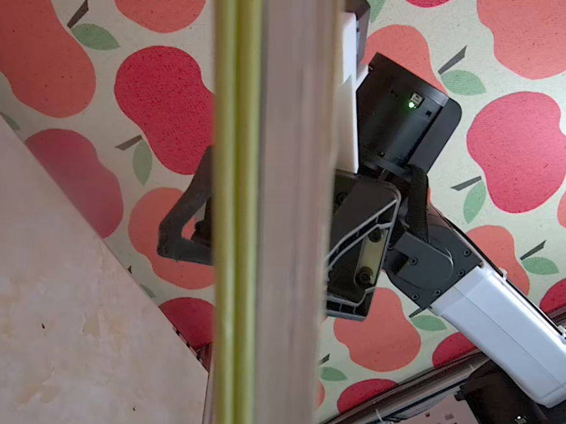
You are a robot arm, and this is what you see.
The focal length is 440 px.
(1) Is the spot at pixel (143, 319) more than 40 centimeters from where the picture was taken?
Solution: yes
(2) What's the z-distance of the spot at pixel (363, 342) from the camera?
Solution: 82.9 centimeters
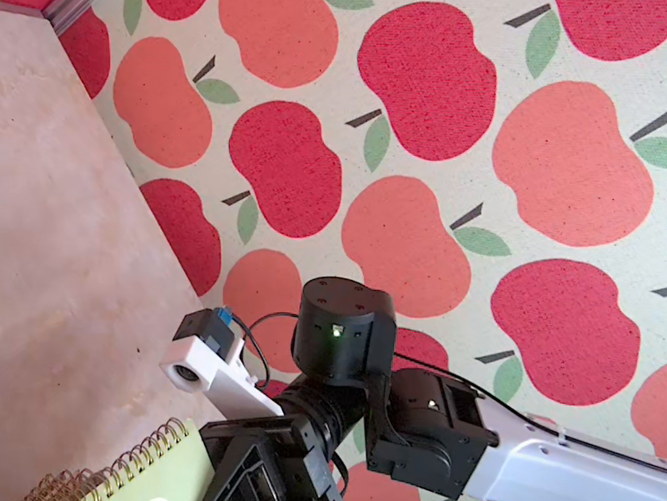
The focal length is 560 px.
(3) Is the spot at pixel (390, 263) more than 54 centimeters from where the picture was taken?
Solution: yes
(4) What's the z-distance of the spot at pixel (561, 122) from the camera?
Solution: 76.6 centimeters
